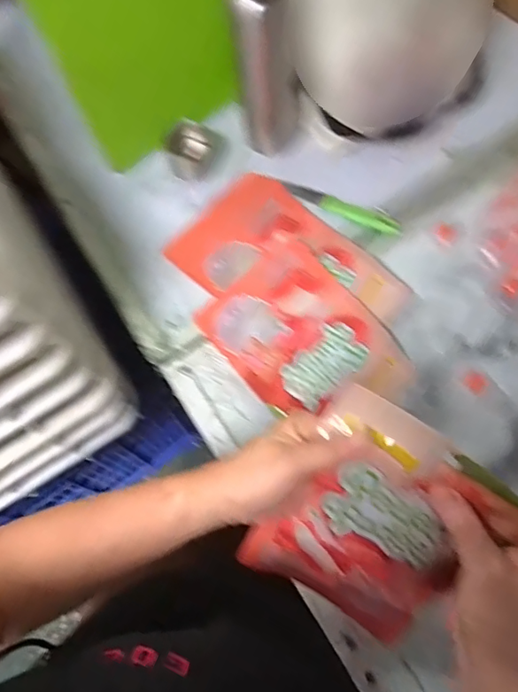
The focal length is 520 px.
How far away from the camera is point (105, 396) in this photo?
2.208 ft

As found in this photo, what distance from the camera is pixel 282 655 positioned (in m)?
0.541

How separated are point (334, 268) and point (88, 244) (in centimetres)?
33.4

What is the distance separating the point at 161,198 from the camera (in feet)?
2.315

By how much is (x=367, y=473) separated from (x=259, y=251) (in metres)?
0.339

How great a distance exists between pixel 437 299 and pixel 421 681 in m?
0.388

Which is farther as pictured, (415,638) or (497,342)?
(497,342)

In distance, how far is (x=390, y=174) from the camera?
0.705 meters

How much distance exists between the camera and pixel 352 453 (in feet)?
1.191

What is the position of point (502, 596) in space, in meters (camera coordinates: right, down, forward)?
(0.151, 0.155, 0.324)

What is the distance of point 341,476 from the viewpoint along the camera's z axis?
1.204ft

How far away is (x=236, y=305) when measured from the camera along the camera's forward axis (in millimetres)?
610

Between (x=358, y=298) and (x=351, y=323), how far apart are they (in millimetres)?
33

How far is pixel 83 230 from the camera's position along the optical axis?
0.712m

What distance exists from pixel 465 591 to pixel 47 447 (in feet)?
1.773

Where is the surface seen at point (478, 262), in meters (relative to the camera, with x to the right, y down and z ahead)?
(0.256, -0.097, 0.617)

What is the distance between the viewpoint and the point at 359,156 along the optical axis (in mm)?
703

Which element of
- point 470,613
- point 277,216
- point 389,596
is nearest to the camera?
point 470,613

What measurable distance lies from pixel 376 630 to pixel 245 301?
35.6 centimetres

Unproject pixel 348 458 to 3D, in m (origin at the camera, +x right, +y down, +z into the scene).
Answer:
(0.062, 0.078, 0.364)

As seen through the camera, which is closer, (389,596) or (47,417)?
(389,596)

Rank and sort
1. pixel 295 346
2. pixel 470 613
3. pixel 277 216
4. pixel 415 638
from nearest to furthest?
pixel 470 613 → pixel 415 638 → pixel 295 346 → pixel 277 216

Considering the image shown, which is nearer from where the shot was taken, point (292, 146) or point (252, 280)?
point (252, 280)
